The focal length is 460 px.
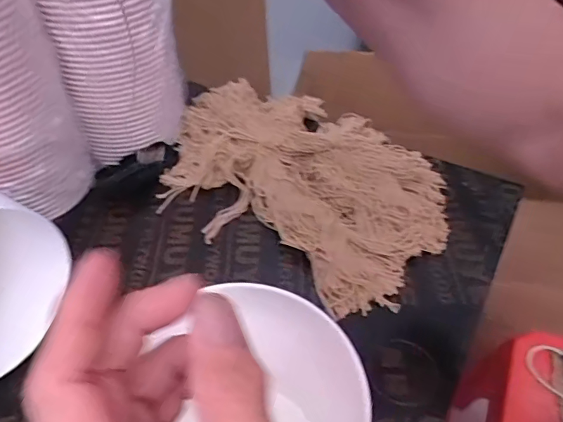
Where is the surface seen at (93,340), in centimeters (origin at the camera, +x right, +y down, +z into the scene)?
(-6.7, 4.6, 16.4)

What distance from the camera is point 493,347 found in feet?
3.23

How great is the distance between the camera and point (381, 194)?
22.14 inches

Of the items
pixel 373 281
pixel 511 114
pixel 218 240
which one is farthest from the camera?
pixel 218 240

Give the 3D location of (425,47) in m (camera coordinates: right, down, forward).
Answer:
(0.088, -0.101, 0.287)

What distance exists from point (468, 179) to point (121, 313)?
1.745ft

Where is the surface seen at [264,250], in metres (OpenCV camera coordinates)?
(-0.020, 0.046, 0.538)

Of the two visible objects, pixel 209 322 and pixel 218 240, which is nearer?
pixel 209 322

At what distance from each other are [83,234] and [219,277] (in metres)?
0.18

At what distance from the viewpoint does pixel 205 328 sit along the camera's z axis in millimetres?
162

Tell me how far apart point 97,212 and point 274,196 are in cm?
23.0

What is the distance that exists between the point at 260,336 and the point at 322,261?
19.8 cm

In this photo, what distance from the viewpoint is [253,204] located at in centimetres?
58.4

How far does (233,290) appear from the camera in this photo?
334 mm

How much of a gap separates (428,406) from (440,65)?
11.36 inches

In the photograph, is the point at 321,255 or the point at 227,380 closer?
the point at 227,380

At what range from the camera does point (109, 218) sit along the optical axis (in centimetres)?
57.9

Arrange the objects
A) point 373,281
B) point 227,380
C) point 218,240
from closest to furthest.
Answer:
point 227,380 → point 373,281 → point 218,240

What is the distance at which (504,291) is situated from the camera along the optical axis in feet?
3.09

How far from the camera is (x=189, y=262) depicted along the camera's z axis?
1.706ft

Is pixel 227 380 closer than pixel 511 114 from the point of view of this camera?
Yes

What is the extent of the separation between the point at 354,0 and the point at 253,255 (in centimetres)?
32.8

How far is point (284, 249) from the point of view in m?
0.54
